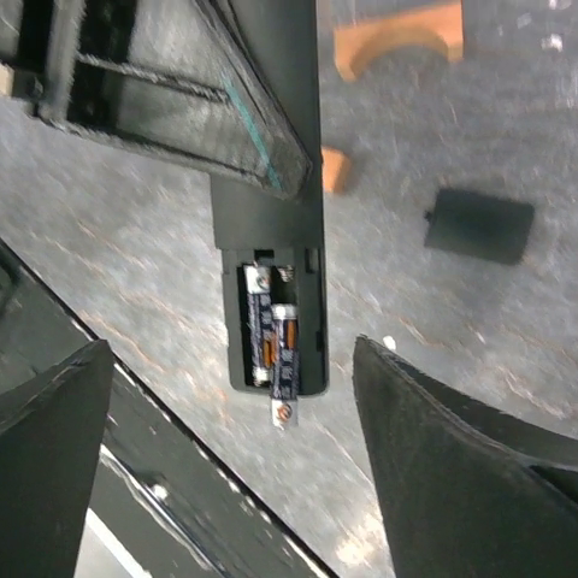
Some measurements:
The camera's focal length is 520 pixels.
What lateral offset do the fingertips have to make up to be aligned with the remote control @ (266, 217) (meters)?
0.012 meters to the right
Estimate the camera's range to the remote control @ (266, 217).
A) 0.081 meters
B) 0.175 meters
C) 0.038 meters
B) 0.175 meters
